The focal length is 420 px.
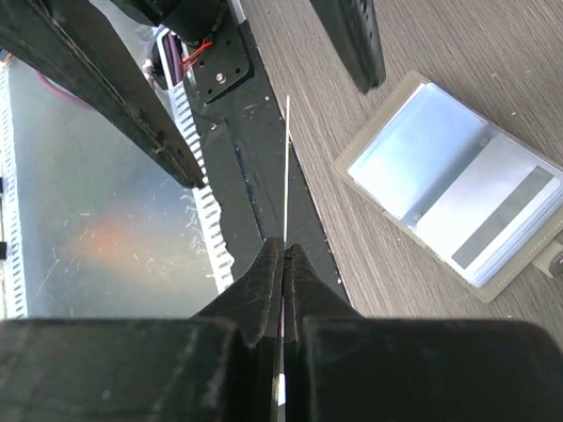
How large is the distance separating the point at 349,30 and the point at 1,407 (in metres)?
0.11

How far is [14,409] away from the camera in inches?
1.23

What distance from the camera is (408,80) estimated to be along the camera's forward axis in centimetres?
32.7

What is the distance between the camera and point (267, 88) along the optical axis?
420mm

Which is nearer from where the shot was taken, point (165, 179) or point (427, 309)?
point (427, 309)

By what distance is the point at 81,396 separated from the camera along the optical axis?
0.104ft

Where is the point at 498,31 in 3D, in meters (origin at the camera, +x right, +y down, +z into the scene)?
(0.165, -0.137, 0.307)

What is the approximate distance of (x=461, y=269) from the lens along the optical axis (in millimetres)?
291

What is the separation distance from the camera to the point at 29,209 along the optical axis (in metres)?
0.64

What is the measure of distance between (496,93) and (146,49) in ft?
1.39

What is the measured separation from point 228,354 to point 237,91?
0.42 metres

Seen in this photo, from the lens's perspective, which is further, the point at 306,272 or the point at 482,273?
the point at 482,273

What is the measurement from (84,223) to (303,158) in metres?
0.33

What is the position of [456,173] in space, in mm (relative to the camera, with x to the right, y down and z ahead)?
(128, -28, 299)

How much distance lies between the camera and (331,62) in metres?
0.38

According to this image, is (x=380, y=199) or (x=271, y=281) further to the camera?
(x=380, y=199)

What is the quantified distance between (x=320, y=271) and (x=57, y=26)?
0.973ft

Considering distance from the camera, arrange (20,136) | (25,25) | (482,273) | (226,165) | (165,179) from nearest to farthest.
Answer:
(25,25), (482,273), (226,165), (165,179), (20,136)

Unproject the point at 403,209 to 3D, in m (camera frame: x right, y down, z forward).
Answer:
(0.093, -0.001, 0.315)

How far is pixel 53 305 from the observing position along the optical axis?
1.865ft

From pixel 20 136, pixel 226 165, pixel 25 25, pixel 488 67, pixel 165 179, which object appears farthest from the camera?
pixel 20 136

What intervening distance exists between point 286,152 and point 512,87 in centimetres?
19.4

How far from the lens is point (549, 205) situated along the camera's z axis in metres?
0.27
